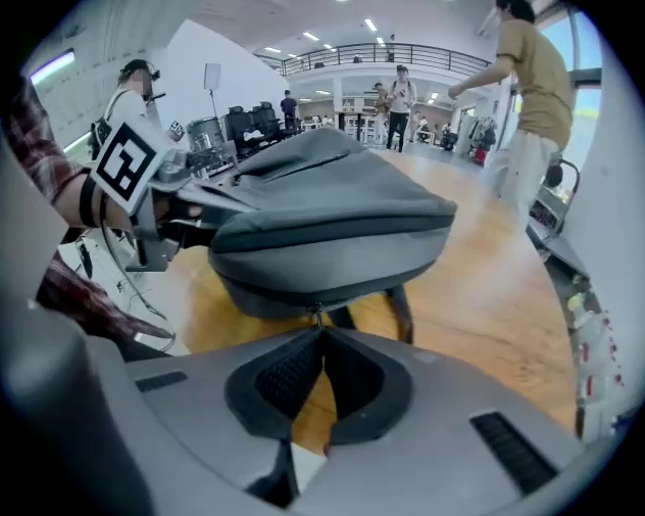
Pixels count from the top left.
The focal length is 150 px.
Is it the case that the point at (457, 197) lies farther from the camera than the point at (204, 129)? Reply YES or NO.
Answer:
NO
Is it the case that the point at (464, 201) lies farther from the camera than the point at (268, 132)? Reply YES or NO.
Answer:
NO
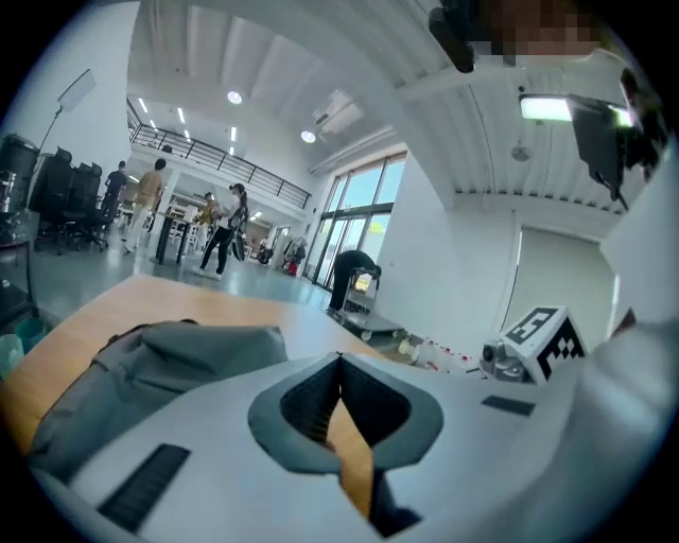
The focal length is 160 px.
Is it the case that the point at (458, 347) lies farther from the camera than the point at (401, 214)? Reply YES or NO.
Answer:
NO
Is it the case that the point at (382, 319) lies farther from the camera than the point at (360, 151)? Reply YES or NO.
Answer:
NO
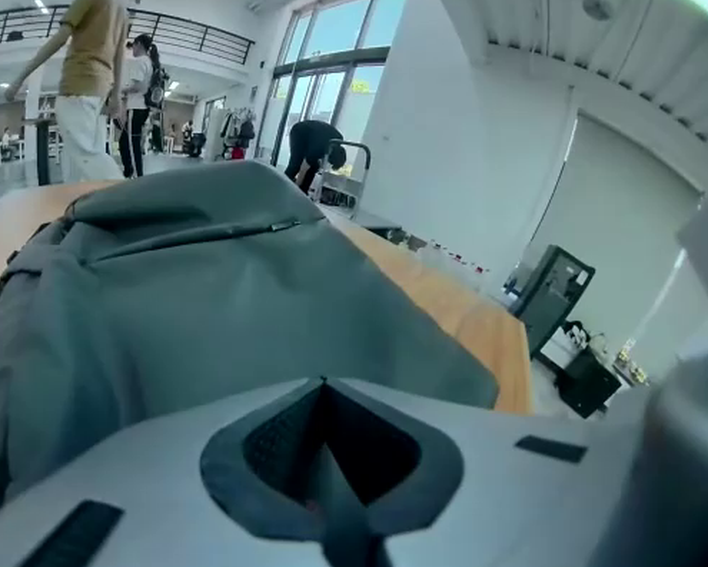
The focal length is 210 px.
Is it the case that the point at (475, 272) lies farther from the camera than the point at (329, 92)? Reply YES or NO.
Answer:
NO
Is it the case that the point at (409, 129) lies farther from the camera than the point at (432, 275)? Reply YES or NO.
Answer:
YES
